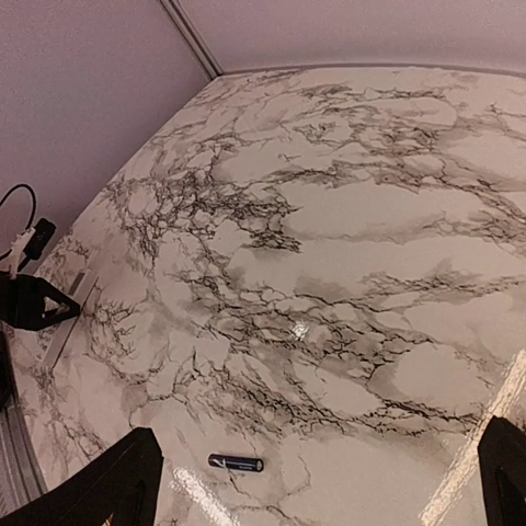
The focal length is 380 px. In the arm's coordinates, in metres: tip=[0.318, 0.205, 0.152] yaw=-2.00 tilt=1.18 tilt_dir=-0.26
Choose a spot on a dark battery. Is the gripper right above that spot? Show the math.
Dark battery: pixel (218, 460)
Spot straight below the gripper: (408, 483)
Offset right in the image ≈ -0.137 m
Offset up in the image ≈ 0.022 m
Image right, in the arm's axes = (cos(yaw), sin(yaw)) = (cos(-2.00), sin(-2.00)) = (-0.416, -0.909)
Image up, in the arm's axes = (-sin(yaw), cos(yaw)) = (0.909, -0.416)
Move = offset right * image right + offset up * image up = -0.137 * (-0.416, -0.909) + 0.022 * (0.909, -0.416) = (0.077, 0.115) m
New position = tip + move = (0.318, 0.205) + (0.077, 0.115) = (0.395, 0.320) m
Distance to move = sqrt(0.077^2 + 0.115^2) = 0.138 m
Lined up (within 0.02 m)? 0.138 >= 0.02, so no
